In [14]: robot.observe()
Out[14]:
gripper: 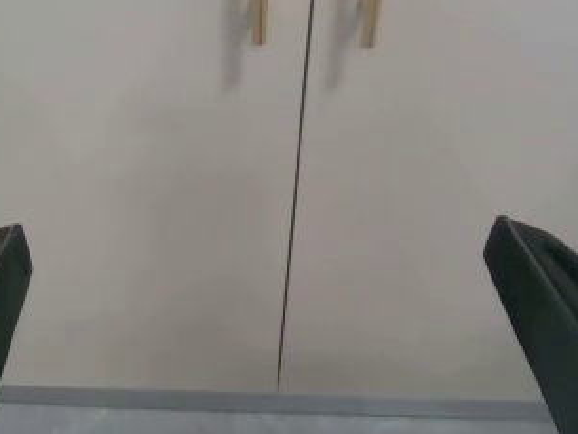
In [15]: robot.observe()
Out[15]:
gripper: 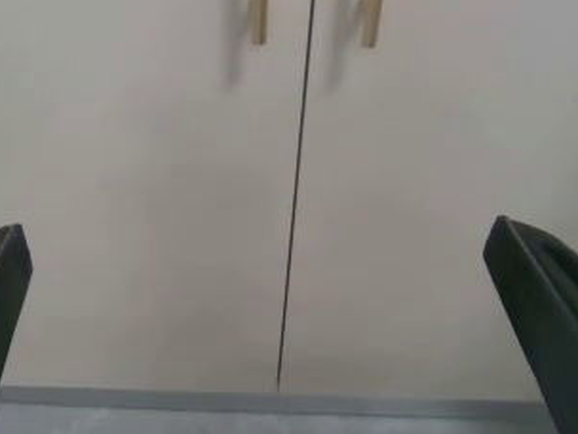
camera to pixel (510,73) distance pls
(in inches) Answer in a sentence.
The distance between the lens and pixel (510,73) is 20.5 inches.
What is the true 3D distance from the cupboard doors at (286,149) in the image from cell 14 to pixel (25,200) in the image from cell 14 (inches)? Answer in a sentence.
Between the cupboard doors at (286,149) in the image from cell 14 and pixel (25,200) in the image from cell 14, the distance is 10.1 inches.
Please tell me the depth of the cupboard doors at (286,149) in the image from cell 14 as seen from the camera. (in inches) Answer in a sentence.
The cupboard doors at (286,149) in the image from cell 14 appears at a camera distance of 21.8 inches.
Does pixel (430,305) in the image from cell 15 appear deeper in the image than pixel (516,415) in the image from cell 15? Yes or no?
No.
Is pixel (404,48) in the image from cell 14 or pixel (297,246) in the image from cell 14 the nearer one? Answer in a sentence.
Out of pixel (404,48) in the image from cell 14 and pixel (297,246) in the image from cell 14, closest to the camera is pixel (404,48) in the image from cell 14.
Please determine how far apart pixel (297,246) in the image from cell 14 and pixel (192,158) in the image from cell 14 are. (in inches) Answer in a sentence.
The Euclidean distance from pixel (297,246) in the image from cell 14 to pixel (192,158) in the image from cell 14 measures 5.6 inches.
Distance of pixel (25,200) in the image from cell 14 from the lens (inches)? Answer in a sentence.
From the lens, pixel (25,200) in the image from cell 14 is about 22.5 inches away.
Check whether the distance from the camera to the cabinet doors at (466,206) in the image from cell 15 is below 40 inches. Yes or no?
Yes.
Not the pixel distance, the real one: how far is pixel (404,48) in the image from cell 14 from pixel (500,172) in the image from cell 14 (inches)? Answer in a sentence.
The actual distance between pixel (404,48) in the image from cell 14 and pixel (500,172) in the image from cell 14 is close to 6.0 inches.
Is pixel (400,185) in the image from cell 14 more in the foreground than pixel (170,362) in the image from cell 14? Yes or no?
Yes.
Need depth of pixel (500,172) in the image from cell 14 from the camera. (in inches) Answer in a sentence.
Pixel (500,172) in the image from cell 14 appears at a camera distance of 22.7 inches.
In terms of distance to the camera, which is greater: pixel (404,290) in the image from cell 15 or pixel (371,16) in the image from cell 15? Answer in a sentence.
Comparing pixel (371,16) in the image from cell 15 and pixel (404,290) in the image from cell 15, the more distant object is pixel (404,290) in the image from cell 15.
